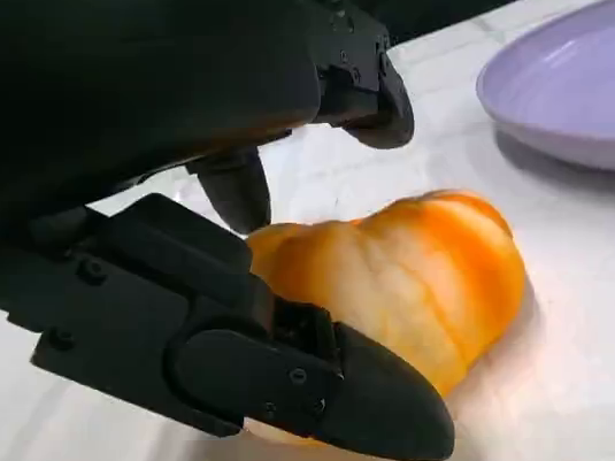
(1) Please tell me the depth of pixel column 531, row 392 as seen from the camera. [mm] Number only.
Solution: 124
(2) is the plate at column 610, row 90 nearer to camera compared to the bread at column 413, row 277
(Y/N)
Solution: N
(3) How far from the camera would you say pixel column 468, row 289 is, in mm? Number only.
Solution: 123
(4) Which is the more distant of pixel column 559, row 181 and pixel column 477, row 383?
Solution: pixel column 559, row 181
